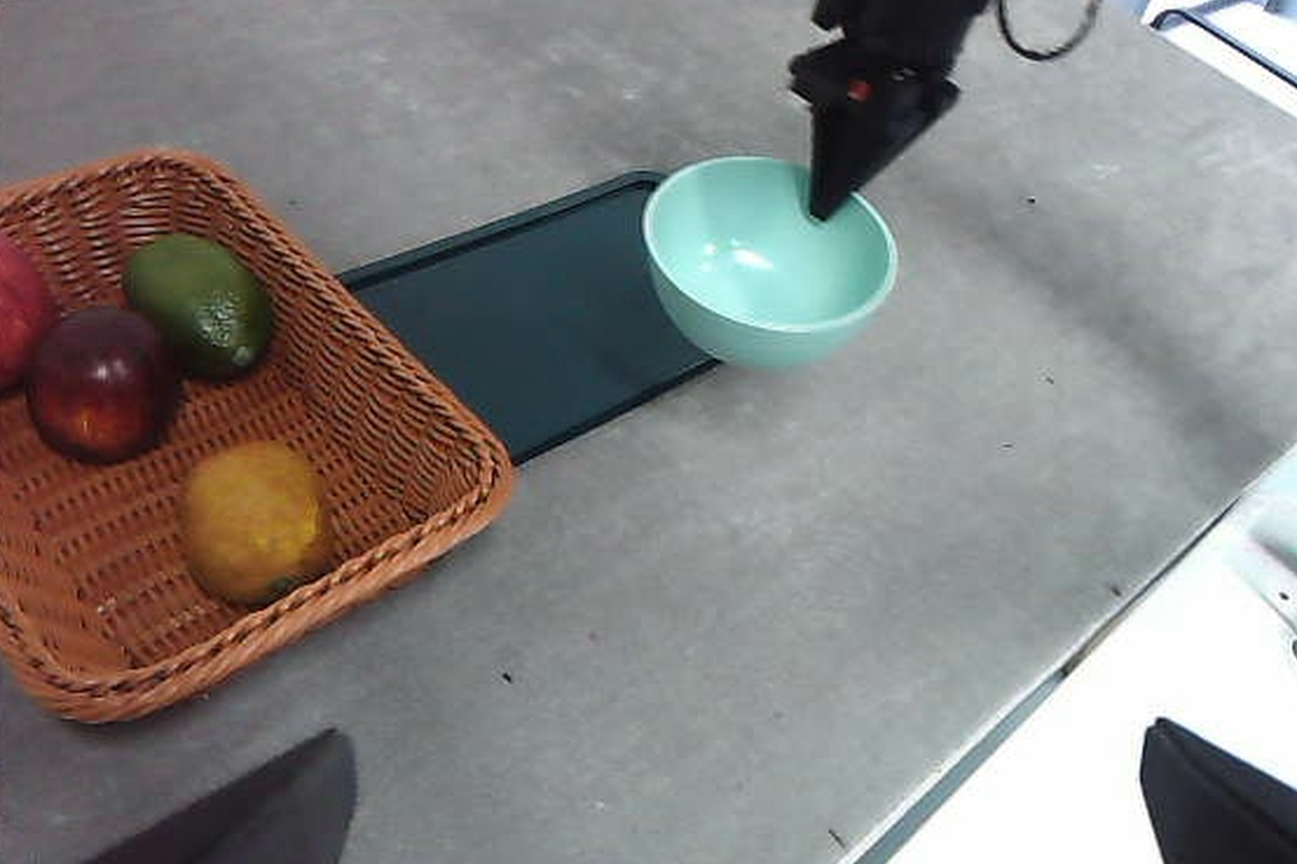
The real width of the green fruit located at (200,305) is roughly 48 mm.
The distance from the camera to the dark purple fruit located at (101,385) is 450 mm.
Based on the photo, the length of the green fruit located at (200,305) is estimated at 74 mm.
